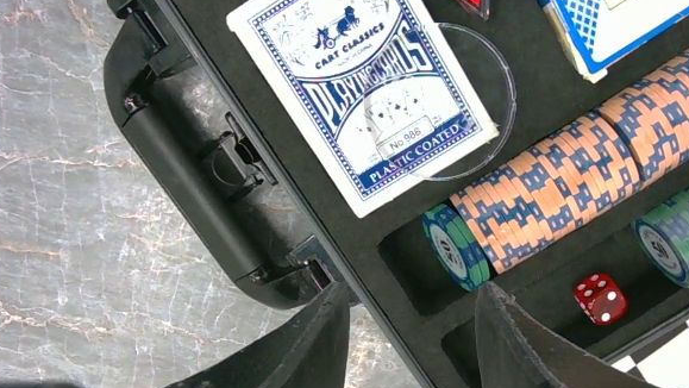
What's the red dice at pixel (x=600, y=298)'s width? 0.9 in.
